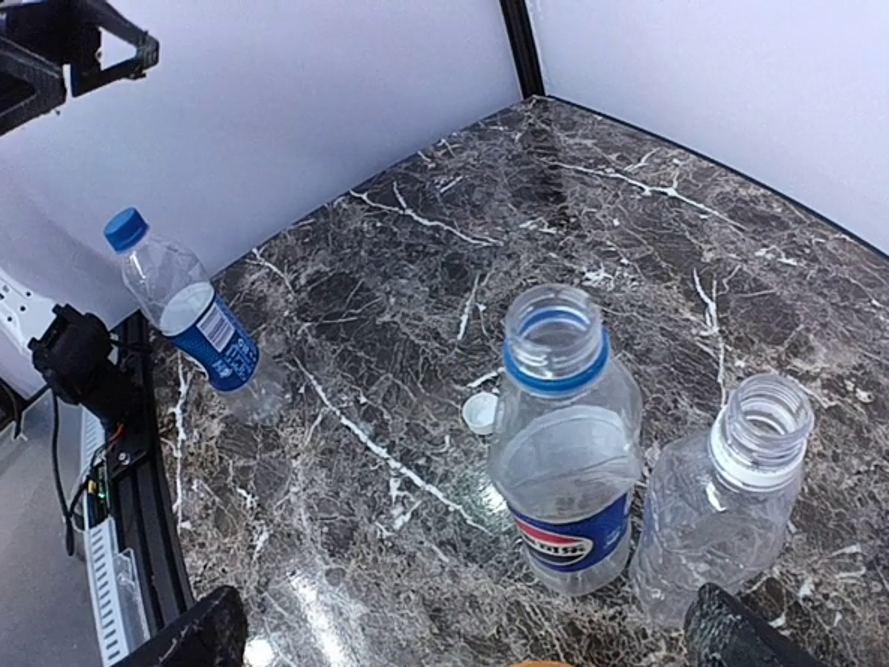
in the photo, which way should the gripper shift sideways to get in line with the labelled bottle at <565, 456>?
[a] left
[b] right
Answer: [b]
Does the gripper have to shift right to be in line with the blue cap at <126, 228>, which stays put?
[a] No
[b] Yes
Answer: [a]
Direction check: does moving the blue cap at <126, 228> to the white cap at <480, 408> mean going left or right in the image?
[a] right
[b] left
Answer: [a]
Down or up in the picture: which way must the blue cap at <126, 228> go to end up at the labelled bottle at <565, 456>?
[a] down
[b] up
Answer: [a]
